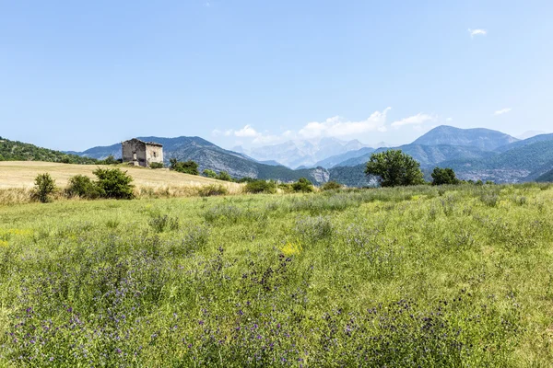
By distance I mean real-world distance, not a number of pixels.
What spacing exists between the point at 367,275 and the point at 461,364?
256 cm

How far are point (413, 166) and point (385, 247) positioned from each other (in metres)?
60.7

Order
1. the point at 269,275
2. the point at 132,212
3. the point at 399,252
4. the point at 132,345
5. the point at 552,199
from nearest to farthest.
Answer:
the point at 132,345 < the point at 269,275 < the point at 399,252 < the point at 552,199 < the point at 132,212

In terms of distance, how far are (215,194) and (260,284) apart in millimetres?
27349

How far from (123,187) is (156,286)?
79.3 ft

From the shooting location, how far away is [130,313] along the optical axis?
12.1 ft

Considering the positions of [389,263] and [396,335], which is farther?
[389,263]

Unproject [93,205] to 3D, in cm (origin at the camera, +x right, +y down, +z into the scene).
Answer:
(-1288, 152, 1875)

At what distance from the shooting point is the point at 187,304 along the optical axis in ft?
14.8

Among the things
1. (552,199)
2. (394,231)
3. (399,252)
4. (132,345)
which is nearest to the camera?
(132,345)

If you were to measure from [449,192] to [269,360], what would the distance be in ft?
60.7

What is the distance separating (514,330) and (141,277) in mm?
5746

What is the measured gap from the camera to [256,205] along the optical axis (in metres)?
16.6

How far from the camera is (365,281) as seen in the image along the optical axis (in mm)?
5199

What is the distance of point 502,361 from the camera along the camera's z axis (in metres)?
2.99

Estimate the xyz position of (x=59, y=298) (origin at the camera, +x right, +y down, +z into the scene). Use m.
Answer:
(-3.68, 1.95, 4.52)

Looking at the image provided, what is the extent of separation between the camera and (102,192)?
2452 centimetres

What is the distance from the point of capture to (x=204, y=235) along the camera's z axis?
28.2ft

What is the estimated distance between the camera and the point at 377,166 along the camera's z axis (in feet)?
199

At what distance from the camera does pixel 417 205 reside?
12.7 metres

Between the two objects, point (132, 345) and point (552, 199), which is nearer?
point (132, 345)

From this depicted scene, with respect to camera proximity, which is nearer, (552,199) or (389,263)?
(389,263)

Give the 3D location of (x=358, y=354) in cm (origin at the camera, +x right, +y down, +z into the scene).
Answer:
(92, 193, 300)
